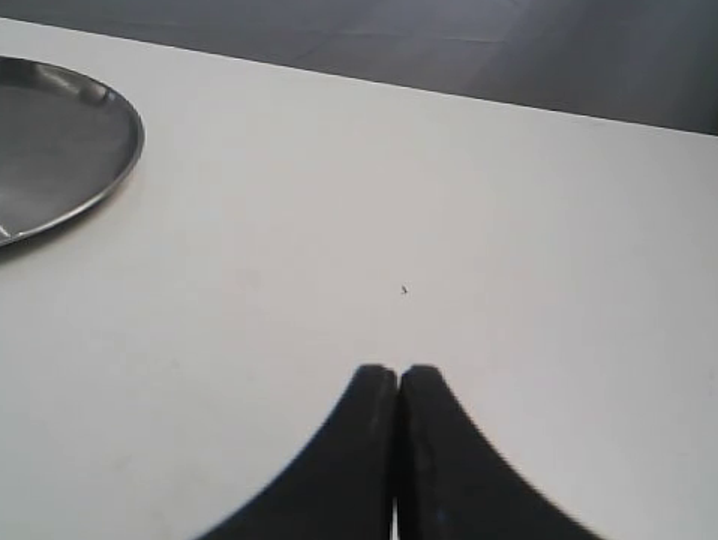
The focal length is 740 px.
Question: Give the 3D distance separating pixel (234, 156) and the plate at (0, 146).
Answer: 14.4 centimeters

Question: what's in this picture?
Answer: a mostly bare white surface with part of a round, grey metal dish at the left edge and dark gripper fingers at the bottom.

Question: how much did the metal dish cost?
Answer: i can't tell its price from a photo.

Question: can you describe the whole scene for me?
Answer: a pale, nearly empty tabletop fills most of the view, with a small dark mark near the middle. a shiny grey round dish is cut off by the left edge, and two dark gripper fingers come up from the bottom. beyond the table's far edge there's a plain grey background.

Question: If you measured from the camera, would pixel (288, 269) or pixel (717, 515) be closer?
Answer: pixel (717, 515)

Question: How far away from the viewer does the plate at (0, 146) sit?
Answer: 47.6 centimeters

